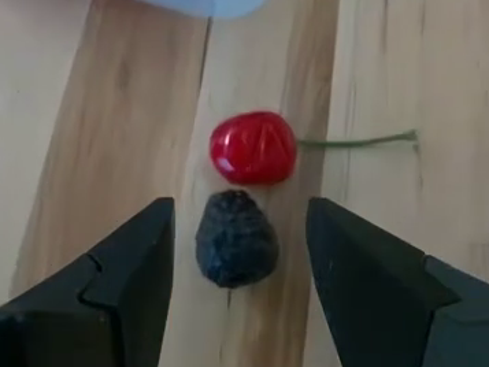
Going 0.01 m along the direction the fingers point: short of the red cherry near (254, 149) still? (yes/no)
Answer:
yes
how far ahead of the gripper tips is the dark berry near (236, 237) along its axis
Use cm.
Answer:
The dark berry near (236, 237) is 0.8 cm ahead.
